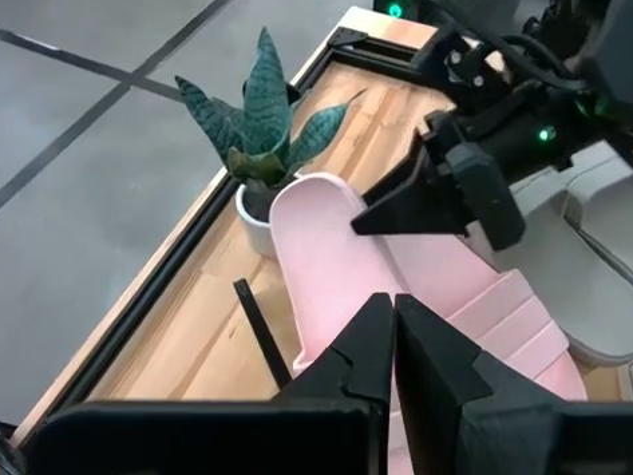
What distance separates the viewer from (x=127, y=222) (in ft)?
5.704

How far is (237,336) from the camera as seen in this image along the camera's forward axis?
51.9 cm

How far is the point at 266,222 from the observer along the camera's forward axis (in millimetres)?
536

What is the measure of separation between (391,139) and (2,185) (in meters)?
1.822

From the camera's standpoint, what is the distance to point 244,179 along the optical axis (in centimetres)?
46.9

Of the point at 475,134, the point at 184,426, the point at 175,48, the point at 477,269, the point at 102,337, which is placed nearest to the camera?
the point at 184,426

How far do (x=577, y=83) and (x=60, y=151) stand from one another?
214.9 cm

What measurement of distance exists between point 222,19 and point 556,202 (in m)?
2.534

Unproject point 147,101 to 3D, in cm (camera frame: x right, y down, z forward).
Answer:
(-78.5, -64.1, 211.9)

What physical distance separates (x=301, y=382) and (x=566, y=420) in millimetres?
37

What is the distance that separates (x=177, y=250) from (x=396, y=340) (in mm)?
528

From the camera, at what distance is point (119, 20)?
2.485m

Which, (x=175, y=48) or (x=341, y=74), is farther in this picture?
(x=175, y=48)

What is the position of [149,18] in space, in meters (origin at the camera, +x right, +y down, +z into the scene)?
(-0.921, -1.218, 2.497)

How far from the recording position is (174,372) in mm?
499

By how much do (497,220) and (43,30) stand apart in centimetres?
291.1

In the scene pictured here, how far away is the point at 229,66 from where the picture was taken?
2.238 m

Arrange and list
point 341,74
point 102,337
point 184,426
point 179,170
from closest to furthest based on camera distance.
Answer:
1. point 184,426
2. point 102,337
3. point 341,74
4. point 179,170

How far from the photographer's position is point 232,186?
0.634 meters

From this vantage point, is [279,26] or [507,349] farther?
[279,26]

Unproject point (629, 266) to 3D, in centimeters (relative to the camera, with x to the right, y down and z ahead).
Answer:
(26.6, 2.5, 34.1)

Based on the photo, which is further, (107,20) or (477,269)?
(107,20)

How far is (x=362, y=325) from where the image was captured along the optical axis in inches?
3.27
